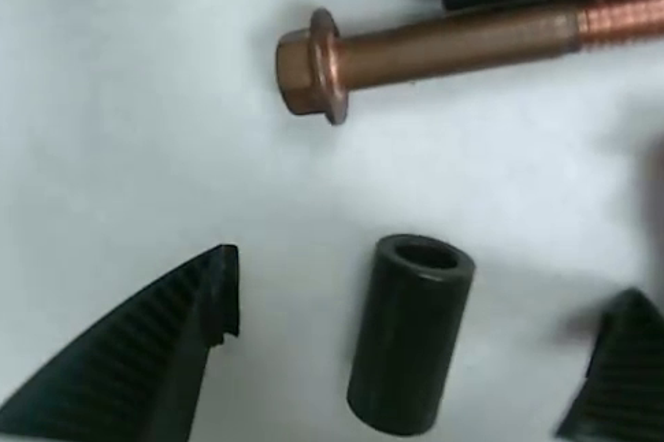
To grasp the short black sleeve, the gripper must open about 2 cm.
The true length of the short black sleeve, not its pixel size, is 4 cm.
The short black sleeve appears at a camera distance of 11 cm.
Measured point to point, the short black sleeve at column 410, row 330 and the copper bolt at column 444, row 49 are 5 cm apart.
